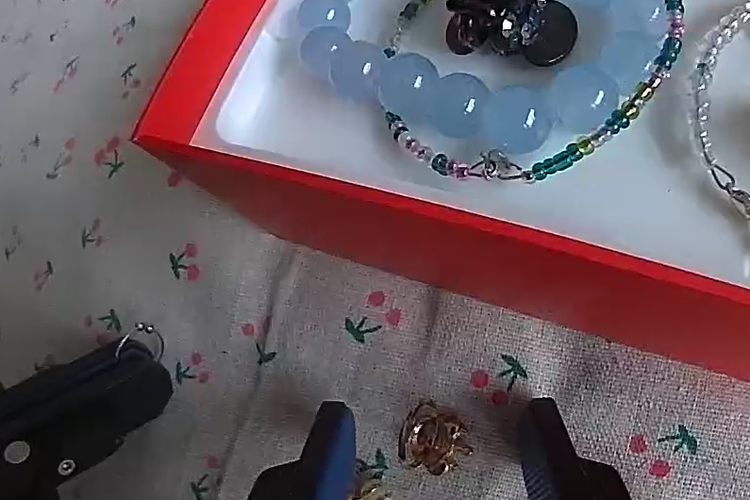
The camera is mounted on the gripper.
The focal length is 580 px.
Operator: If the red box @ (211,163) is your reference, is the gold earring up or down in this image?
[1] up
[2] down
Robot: 2
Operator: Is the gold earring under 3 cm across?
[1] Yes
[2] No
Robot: 1
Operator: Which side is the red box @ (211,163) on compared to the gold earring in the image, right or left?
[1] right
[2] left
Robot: 2
